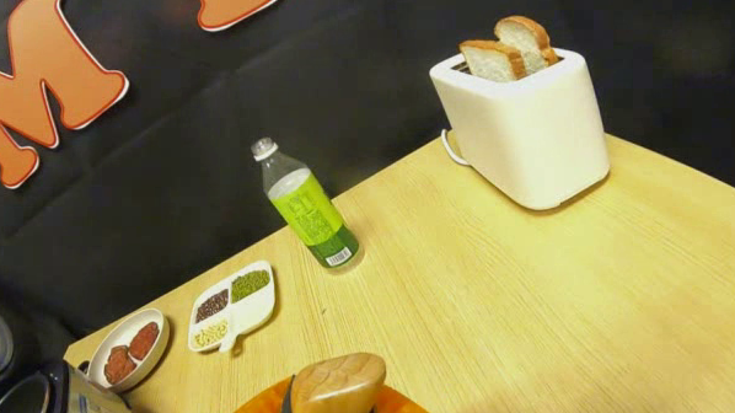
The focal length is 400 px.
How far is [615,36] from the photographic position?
556 millimetres

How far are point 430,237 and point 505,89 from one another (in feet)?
0.742

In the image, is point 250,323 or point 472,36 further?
point 472,36

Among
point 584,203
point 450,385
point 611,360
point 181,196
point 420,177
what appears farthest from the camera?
point 181,196

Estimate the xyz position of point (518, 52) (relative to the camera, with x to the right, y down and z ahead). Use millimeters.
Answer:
(139, -155, 308)

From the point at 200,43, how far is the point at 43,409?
0.622 meters

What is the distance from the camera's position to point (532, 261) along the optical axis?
345 millimetres

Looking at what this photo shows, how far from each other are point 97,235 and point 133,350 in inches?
11.34

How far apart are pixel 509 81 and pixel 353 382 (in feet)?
1.005

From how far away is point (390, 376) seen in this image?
0.318m

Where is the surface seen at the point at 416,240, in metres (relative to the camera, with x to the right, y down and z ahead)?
(0.060, 0.047, 0.478)

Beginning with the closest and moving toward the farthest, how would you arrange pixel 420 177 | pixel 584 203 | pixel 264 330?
pixel 584 203 → pixel 264 330 → pixel 420 177

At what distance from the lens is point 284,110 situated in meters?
0.642

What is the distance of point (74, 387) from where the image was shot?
282 millimetres

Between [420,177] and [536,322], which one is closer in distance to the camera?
[536,322]

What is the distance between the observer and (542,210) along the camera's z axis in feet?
1.293

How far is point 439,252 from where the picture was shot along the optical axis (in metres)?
0.435

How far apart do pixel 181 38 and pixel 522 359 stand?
671 mm

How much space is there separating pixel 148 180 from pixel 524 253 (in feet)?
2.049

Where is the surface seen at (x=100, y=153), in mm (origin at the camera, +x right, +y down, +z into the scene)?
(-478, -112, 580)

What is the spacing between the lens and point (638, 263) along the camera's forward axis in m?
0.268

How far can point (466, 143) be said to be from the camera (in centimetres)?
48.4
